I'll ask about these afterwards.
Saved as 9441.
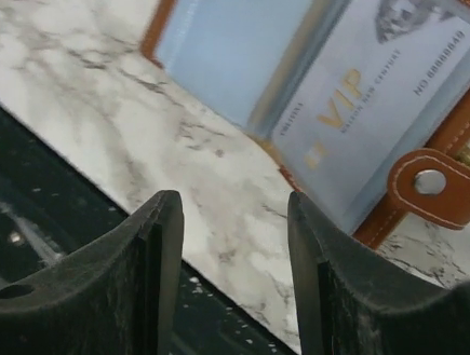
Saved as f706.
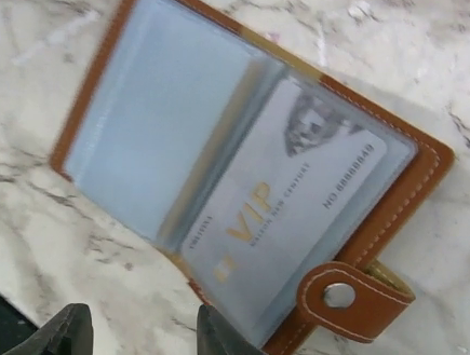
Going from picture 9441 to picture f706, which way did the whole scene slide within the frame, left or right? left
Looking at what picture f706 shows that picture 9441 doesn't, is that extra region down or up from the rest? up
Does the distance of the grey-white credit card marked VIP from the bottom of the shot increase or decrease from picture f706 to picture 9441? increase
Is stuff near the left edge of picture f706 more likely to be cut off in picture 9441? no
